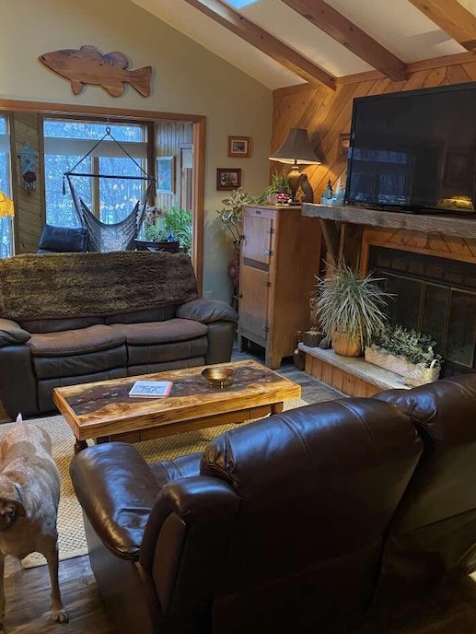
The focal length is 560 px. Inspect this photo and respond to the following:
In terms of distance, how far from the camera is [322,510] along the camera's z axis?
4.76ft

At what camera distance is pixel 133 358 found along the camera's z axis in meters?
3.85

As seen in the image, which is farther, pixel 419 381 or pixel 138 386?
pixel 419 381

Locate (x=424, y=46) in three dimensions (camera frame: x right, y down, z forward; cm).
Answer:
(118, -170, 344)

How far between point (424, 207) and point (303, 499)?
248 cm

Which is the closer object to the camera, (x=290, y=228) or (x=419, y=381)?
(x=419, y=381)

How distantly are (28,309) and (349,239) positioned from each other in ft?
7.97

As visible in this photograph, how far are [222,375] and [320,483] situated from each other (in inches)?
66.9

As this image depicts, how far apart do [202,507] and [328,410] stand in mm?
426

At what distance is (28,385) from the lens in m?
3.50

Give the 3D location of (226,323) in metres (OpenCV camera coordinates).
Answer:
(-0.08, 0.05, 4.18)

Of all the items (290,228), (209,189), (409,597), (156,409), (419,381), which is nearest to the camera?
(409,597)

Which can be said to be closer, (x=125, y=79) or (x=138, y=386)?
(x=138, y=386)

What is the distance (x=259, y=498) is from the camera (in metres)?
1.32

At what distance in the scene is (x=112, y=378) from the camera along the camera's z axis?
3.82m

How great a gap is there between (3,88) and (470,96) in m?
3.35

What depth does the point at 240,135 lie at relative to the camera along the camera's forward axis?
17.1 ft

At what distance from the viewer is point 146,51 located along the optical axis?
4662mm

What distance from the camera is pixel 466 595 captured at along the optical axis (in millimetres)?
2171

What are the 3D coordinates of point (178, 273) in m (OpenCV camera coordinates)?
(-0.48, -0.35, 4.51)

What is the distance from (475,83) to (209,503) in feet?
9.00

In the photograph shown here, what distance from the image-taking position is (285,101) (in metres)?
5.08

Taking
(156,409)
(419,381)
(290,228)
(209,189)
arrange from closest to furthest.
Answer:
1. (156,409)
2. (419,381)
3. (290,228)
4. (209,189)
